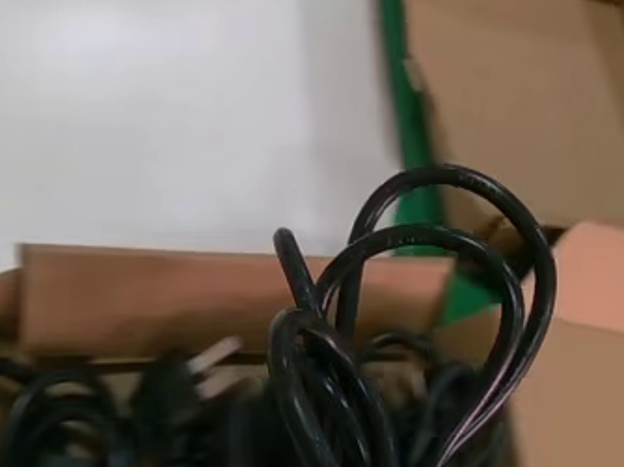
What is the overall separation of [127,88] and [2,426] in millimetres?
182

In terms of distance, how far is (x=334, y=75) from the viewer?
0.420 meters

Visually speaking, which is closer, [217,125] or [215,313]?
[215,313]

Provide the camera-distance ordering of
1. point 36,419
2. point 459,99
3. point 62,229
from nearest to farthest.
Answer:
point 36,419 < point 62,229 < point 459,99

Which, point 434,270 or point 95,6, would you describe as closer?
point 434,270

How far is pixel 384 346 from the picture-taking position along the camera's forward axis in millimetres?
319

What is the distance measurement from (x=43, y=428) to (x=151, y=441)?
40mm

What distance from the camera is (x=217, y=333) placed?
1.000 feet

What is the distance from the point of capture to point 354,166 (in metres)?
0.394

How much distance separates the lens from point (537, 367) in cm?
31.8

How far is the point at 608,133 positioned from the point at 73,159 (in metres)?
0.321

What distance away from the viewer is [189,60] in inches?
15.60

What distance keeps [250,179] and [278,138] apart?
1.24 inches

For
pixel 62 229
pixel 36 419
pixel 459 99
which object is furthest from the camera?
pixel 459 99

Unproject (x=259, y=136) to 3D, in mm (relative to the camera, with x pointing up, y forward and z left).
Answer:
(51, 386, 27)

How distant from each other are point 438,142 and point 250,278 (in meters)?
0.132

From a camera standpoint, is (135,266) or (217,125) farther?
(217,125)

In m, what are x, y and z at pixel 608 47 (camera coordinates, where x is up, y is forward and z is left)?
(0.129, 0.499, -0.205)

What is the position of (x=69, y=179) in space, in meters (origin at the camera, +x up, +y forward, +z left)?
(0.025, 0.344, 0.113)

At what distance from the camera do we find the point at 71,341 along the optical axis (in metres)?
0.287

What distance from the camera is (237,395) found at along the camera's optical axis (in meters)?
0.285

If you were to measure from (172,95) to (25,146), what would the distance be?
0.258ft

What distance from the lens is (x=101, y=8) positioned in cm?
39.7
